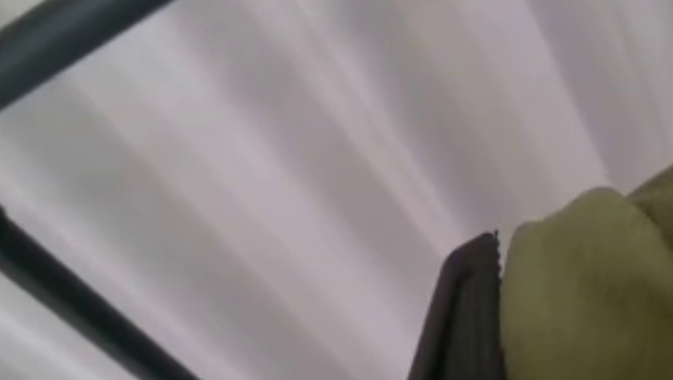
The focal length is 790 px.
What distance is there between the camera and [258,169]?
108.1cm

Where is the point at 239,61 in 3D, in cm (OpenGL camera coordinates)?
(-11.2, 15.2, -98.9)

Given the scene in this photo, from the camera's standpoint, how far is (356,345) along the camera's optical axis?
131.2 centimetres

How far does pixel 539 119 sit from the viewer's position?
111.9cm

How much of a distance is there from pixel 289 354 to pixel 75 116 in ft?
1.696

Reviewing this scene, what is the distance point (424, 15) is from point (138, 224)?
1.526 feet

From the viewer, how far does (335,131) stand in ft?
3.508

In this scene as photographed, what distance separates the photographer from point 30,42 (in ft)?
0.973

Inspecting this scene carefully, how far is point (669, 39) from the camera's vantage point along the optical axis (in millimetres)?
1087

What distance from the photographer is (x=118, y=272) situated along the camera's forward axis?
1.114 meters

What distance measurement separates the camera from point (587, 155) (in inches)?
46.09

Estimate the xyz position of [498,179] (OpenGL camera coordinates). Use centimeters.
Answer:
(24.7, 1.6, -117.0)

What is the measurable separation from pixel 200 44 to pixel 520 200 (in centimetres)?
52.8

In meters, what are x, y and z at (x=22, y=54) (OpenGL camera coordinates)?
(-0.107, 0.046, -0.294)

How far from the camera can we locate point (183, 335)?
47.05 inches

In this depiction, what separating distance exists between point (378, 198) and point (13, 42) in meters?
0.870

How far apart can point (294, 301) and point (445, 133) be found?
1.178 ft
